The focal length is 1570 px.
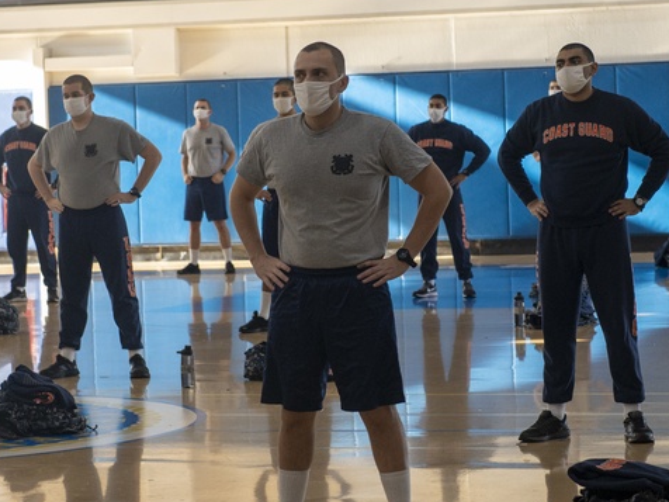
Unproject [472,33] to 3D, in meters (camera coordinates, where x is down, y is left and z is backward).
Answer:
(-3.72, -2.36, -26.76)

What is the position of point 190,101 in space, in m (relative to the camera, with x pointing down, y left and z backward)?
(-2.61, 2.53, -27.53)

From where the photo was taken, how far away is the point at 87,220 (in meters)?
12.7

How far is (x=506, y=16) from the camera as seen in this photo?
26574 millimetres

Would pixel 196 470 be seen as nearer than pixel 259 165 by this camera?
No

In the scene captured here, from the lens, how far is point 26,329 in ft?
56.5

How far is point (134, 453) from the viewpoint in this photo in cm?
968

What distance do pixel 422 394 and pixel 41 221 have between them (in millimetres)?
8476

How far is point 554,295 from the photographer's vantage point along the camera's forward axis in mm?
9559

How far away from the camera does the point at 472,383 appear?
40.6 feet

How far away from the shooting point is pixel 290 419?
6874mm

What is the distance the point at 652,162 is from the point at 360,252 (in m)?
3.69

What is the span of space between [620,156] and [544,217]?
58 centimetres

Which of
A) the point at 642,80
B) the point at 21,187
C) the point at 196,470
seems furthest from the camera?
the point at 642,80

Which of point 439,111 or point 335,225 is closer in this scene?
point 335,225

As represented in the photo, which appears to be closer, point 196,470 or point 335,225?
point 335,225

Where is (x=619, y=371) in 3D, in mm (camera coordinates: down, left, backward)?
(728, -1714, -9429)

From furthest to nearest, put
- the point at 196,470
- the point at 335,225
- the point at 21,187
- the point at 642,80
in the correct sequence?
the point at 642,80 > the point at 21,187 > the point at 196,470 > the point at 335,225

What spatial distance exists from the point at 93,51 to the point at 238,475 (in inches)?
786

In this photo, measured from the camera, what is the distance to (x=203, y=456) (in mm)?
9517

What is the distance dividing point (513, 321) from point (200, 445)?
7.05 meters

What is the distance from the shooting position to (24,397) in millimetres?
10388

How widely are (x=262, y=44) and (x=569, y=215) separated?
1867 cm
